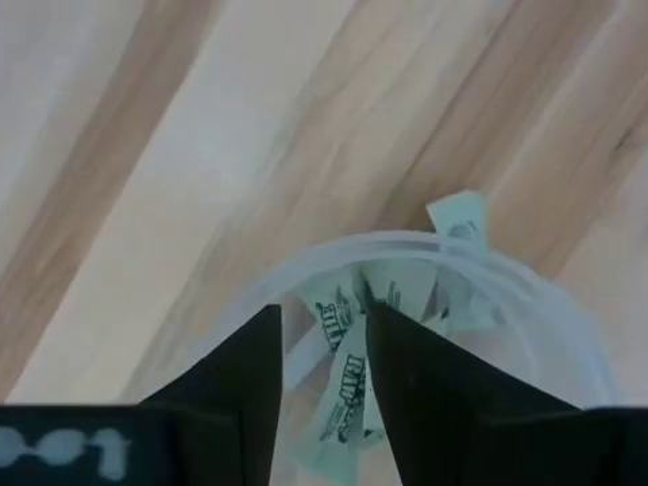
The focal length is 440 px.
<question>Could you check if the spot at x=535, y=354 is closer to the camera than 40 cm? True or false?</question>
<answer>True</answer>
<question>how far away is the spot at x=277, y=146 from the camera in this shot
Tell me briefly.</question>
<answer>Estimated at 18.1 cm.</answer>
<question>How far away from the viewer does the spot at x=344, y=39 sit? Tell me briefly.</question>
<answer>17.8 cm from the camera.</answer>
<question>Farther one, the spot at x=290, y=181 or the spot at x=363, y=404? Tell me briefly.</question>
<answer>The more distant is the spot at x=290, y=181.</answer>
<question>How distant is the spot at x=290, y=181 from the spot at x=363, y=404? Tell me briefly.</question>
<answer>The distance is about 9.2 cm.</answer>
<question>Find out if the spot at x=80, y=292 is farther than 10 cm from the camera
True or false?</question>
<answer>True</answer>
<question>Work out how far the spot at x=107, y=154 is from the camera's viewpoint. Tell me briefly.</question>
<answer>Somewhere near 17.8 cm.</answer>
